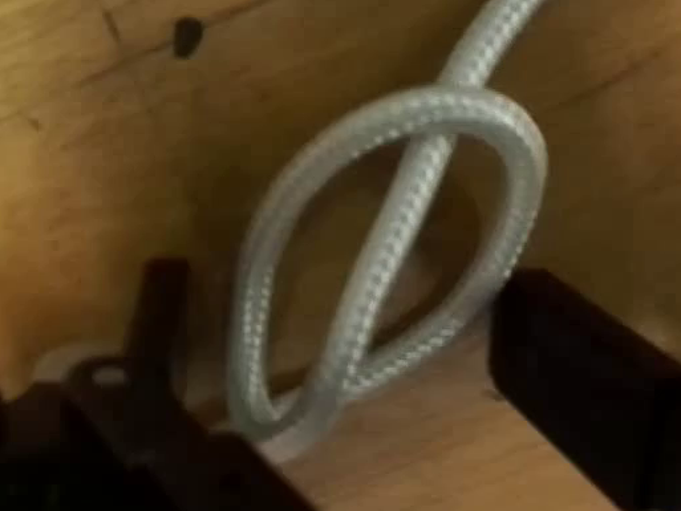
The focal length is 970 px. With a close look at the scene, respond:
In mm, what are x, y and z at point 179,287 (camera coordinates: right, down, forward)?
(-25, 5, 151)

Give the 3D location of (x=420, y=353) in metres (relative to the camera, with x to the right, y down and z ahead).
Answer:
(0.013, 0.016, 0.169)

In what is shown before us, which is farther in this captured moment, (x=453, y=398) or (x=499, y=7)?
(x=453, y=398)

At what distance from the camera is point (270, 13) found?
151 millimetres

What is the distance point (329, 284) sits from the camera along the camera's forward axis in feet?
0.547

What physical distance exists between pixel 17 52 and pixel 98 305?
0.148ft

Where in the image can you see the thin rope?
[494,33]

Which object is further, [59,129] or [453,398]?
[453,398]

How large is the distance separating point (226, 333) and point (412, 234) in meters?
0.036

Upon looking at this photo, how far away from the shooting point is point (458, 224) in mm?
166

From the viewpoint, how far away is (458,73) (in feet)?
0.501

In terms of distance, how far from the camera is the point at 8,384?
0.166 m

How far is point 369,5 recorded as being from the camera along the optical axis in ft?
0.500

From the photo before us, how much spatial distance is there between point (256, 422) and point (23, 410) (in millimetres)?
55

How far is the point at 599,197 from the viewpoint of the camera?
168 millimetres

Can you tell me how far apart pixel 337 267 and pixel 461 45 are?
0.135 feet

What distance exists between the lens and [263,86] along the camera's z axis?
0.506ft
